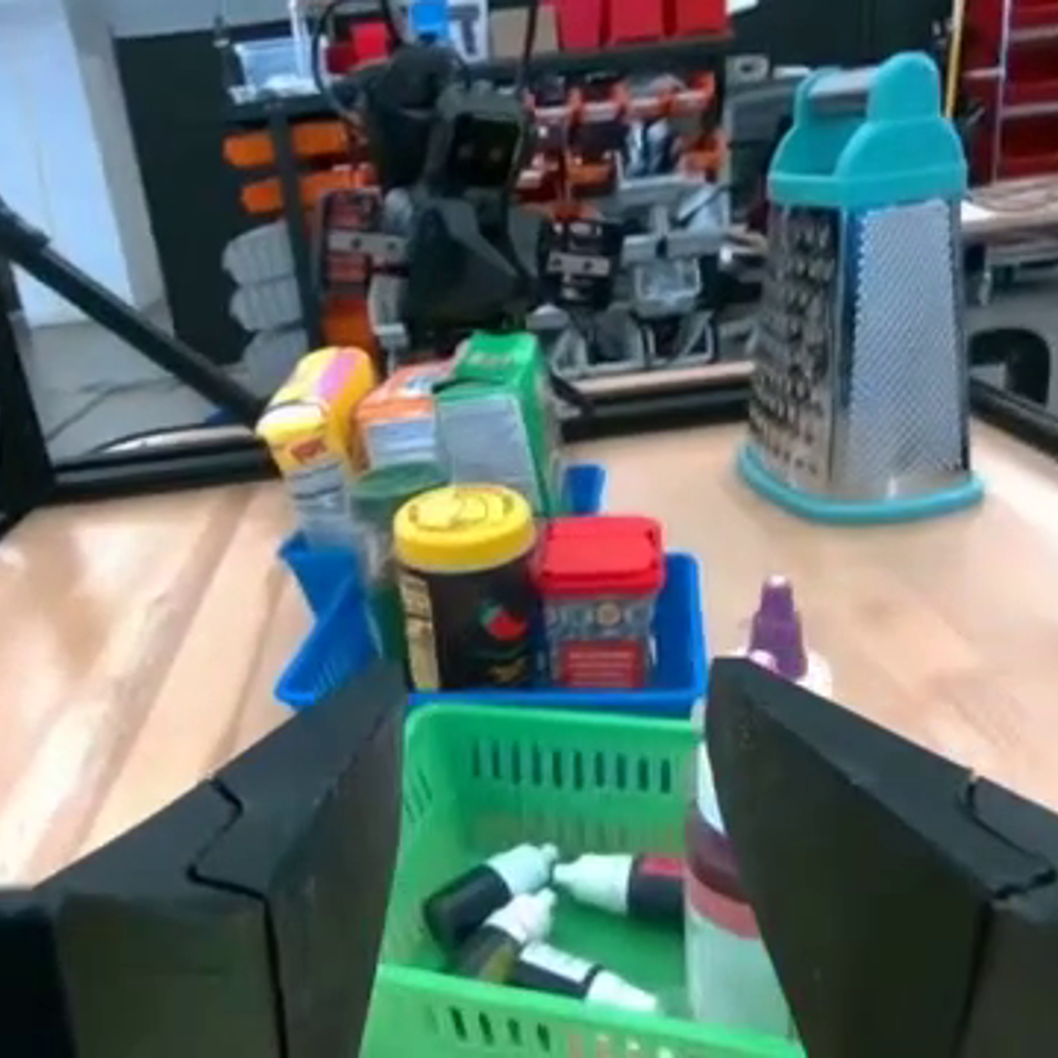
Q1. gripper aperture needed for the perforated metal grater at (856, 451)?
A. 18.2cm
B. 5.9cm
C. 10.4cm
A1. C. 10.4cm

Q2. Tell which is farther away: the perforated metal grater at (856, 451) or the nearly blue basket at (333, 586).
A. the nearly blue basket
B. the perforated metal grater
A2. B. the perforated metal grater

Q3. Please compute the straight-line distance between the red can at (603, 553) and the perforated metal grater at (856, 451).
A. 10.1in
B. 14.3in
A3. A. 10.1in

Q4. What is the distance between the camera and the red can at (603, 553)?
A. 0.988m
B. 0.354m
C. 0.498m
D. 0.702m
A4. B. 0.354m

